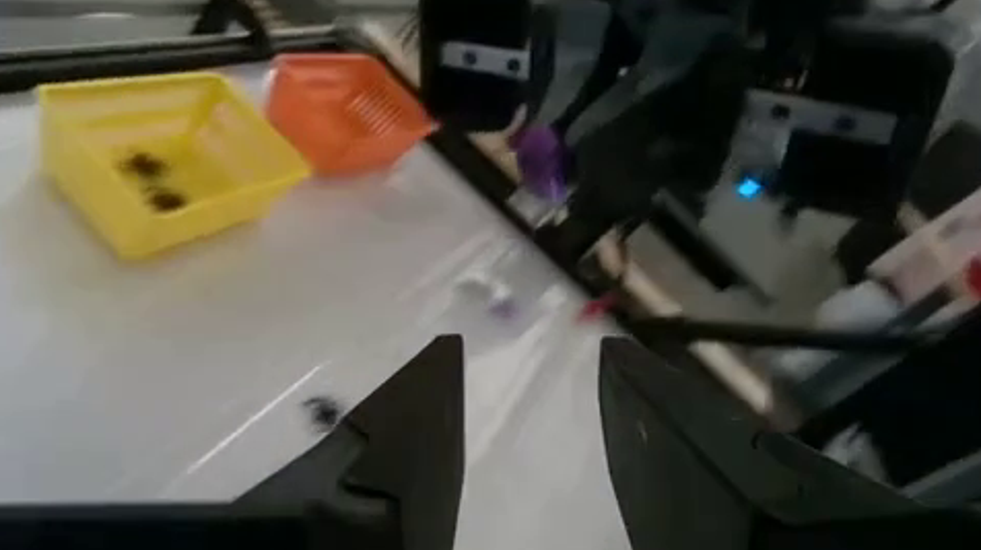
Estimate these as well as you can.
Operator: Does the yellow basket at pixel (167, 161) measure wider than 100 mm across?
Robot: yep
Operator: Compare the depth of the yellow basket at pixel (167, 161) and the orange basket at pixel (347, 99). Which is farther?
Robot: the orange basket
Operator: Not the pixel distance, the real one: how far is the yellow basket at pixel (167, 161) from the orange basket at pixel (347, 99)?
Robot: 26.5 cm
